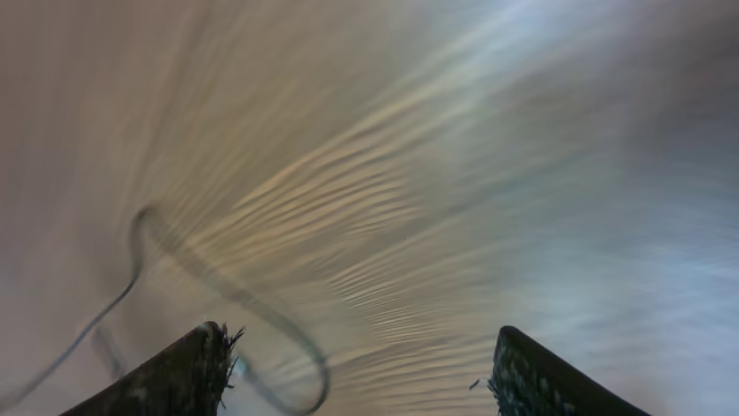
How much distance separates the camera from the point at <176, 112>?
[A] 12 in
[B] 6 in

A

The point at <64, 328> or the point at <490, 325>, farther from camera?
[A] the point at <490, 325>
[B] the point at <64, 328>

B

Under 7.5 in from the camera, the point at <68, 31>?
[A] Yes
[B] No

B

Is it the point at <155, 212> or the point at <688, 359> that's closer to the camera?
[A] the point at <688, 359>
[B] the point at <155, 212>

A

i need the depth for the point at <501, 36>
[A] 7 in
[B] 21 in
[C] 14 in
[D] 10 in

A

